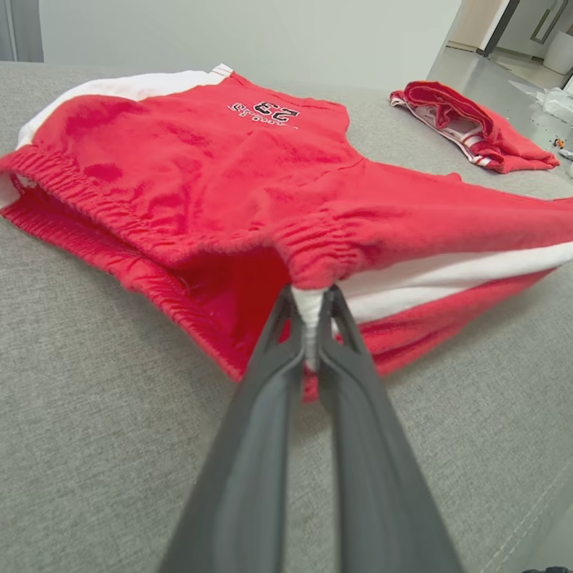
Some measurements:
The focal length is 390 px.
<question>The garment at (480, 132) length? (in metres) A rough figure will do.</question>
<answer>Approximately 0.18 m.</answer>
